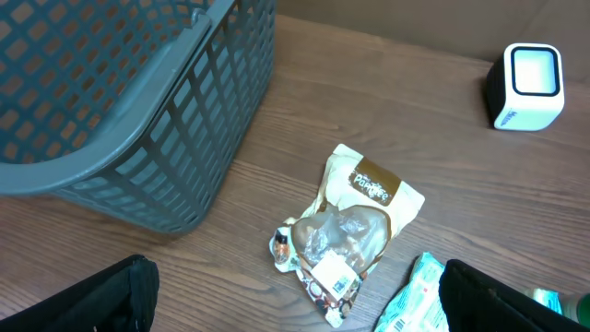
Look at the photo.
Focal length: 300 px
Q: How far must I push the gripper forward so the fingertips line up with the brown snack bag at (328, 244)? Measure in m. Roughly is fine. Digits only.
A: 0.23
Q: So is the brown snack bag left of the fingers, or right of them?
A: right
